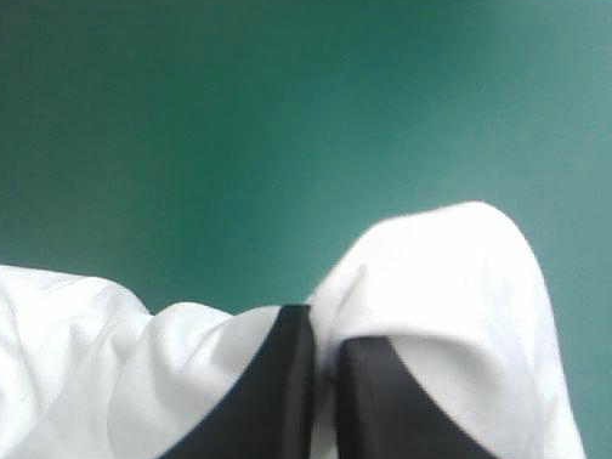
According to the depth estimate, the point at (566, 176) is 45.9 centimetres from the camera.
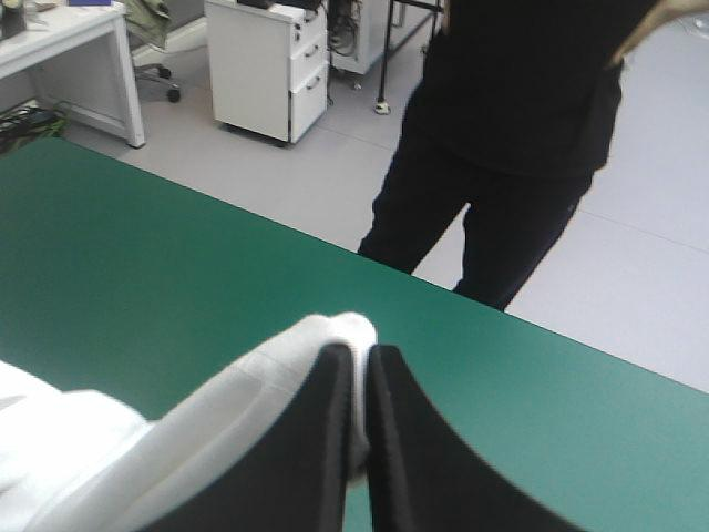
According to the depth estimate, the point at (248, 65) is 232.7 centimetres from the camera.
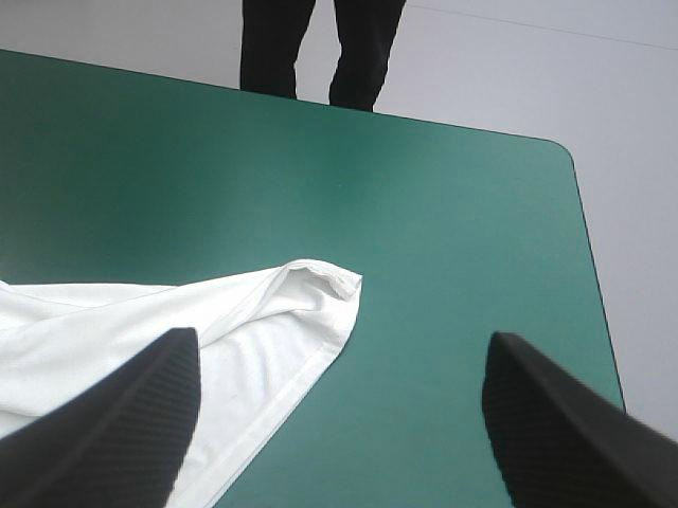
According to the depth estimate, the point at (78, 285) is 52.1 centimetres from the camera.
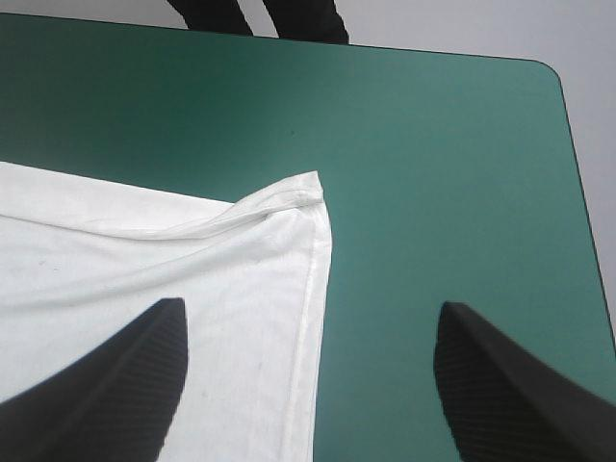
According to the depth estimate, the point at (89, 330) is 41.3 centimetres from the camera.
